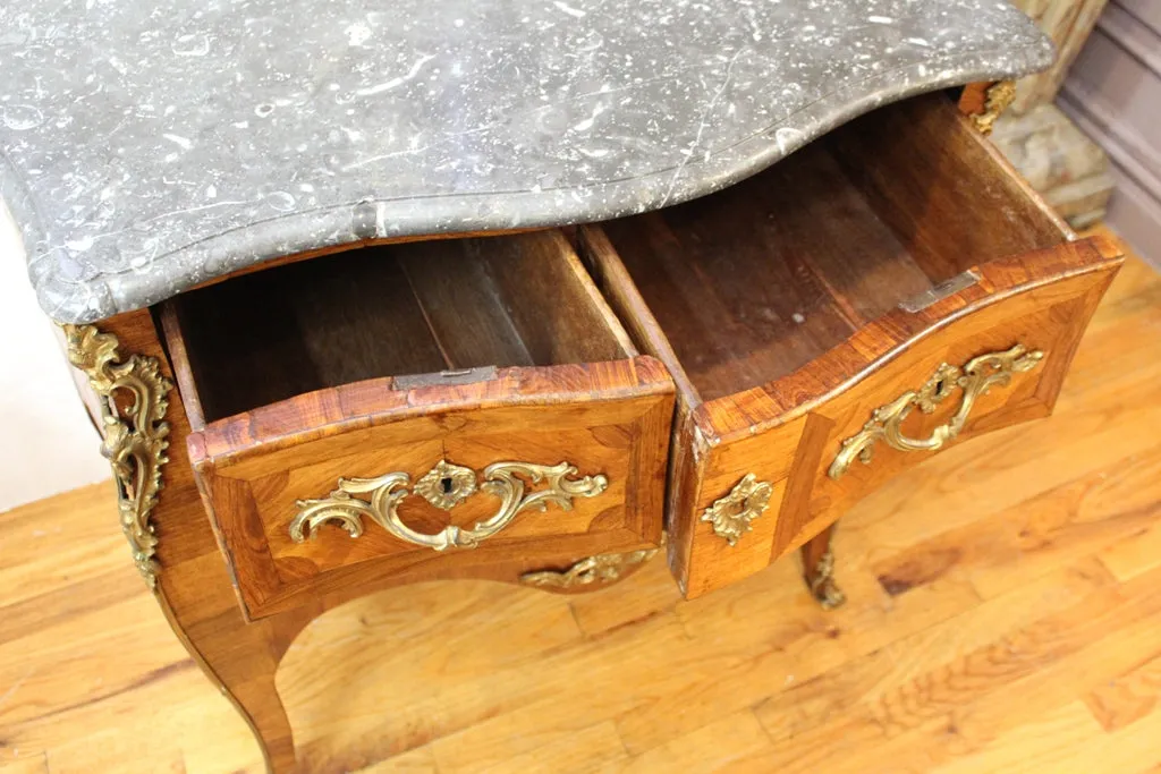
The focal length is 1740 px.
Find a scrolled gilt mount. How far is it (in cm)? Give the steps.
Location: (443, 496)
Edges: (290, 522), (607, 483)
Span in pixels = √((607 − 290)² + (522 − 483)²) = 319 px
Actual span ≈ 21.4 cm
Distance from the camera = focal length × actual span ÷ span in pixels = 1740 × 21.4 ÷ 319 = 116.7 cm
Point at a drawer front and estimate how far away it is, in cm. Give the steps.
Location: (438, 479)
Edges: (211, 515), (668, 441)
Span in pixels = √((668 − 211)² + (515 − 441)²) = 463 px
Actual span ≈ 30.6 cm
Distance from the camera = focal length × actual span ÷ span in pixels = 1740 × 30.6 ÷ 463 = 115.0 cm
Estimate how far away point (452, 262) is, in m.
1.464
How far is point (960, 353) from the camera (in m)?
1.210
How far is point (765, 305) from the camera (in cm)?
146.3
